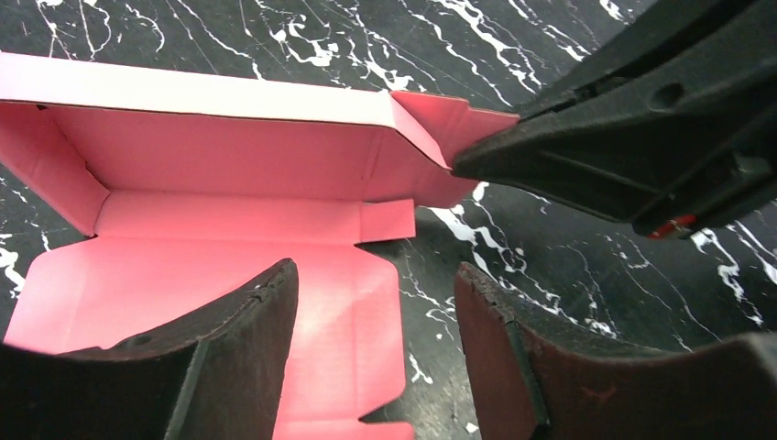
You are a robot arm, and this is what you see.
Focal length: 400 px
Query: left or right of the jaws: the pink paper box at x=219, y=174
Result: Left.
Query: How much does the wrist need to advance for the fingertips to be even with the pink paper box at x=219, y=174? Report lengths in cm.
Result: Around 4.8 centimeters.
